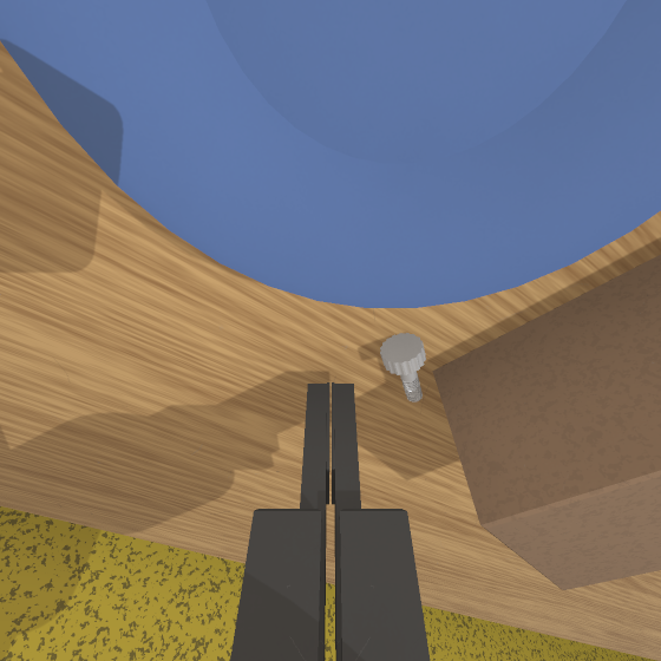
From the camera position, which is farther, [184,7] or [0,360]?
[0,360]

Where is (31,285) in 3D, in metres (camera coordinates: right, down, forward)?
(-0.093, -0.014, 0.114)

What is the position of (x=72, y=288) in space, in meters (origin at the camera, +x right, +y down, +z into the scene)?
(-0.081, -0.013, 0.115)

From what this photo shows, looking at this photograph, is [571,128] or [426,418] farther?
[426,418]

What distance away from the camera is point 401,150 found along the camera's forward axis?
0.284 ft

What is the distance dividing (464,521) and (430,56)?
0.751 feet

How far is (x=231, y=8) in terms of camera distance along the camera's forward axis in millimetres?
71

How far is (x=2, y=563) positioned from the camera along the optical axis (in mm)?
210

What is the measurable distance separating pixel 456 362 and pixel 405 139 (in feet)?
0.26

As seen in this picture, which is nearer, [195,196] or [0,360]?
[195,196]

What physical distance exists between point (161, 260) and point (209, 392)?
0.192 feet

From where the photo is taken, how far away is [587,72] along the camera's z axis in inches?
3.00

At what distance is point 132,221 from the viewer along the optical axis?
101mm

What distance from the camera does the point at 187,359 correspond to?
134 mm

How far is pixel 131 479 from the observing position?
18.7cm

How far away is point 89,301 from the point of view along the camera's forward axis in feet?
0.39
